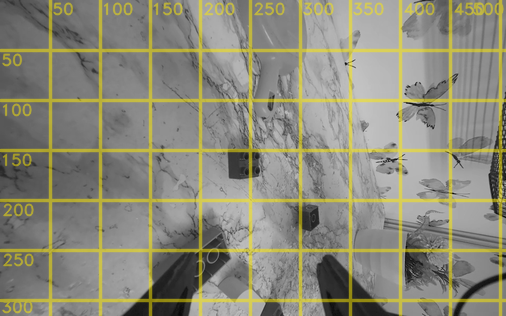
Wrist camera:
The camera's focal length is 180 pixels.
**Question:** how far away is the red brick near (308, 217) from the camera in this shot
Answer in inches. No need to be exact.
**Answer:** The red brick near (308, 217) sits about 11 in away.

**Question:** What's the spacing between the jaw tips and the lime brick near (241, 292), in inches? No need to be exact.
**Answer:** 4 in from the fingertips.

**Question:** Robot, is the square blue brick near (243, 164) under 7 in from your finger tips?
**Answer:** Yes

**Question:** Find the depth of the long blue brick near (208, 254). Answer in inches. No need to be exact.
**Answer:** Close to 6 in.

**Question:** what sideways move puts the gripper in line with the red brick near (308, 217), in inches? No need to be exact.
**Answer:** 3 in right, approximately.

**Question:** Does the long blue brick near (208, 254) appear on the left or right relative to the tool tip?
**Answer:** Left, no doubt.

